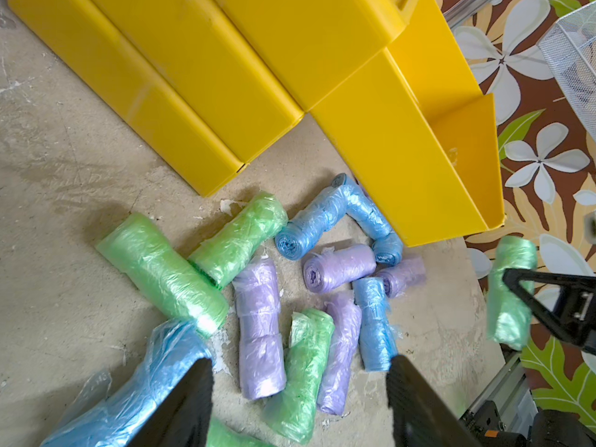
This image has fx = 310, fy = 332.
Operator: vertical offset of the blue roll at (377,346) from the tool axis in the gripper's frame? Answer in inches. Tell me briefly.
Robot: It's 8.4 in down in the gripper's frame.
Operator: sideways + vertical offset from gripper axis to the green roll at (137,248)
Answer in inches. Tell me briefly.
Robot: Shift 4.7 in left and 1.6 in down.
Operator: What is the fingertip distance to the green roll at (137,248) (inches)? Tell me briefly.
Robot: The gap is 6.9 in.
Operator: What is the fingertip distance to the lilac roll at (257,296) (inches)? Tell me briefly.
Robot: The gap is 7.3 in.
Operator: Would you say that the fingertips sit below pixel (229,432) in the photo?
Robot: No.
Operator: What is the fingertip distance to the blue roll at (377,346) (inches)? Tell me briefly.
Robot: The gap is 11.6 in.
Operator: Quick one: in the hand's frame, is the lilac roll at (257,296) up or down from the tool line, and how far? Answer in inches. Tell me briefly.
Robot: It's 4.2 in down.
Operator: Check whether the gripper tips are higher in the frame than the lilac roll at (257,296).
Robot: No.
